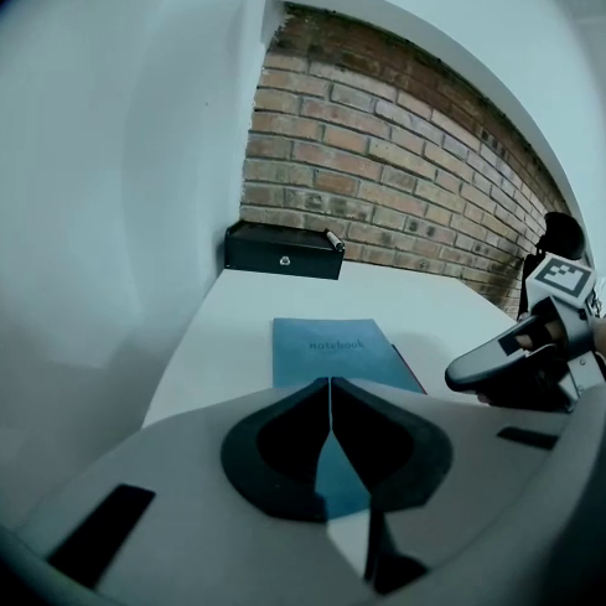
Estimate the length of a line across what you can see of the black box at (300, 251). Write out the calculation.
Physical span: about 23.2 cm
Opposite edges: (226, 243), (342, 256)
Span in pixels = sqrt((342 - 226)^2 + (256 - 243)^2) = 117 px
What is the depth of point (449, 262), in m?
0.642
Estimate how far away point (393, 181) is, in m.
0.470
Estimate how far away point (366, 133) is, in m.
0.398
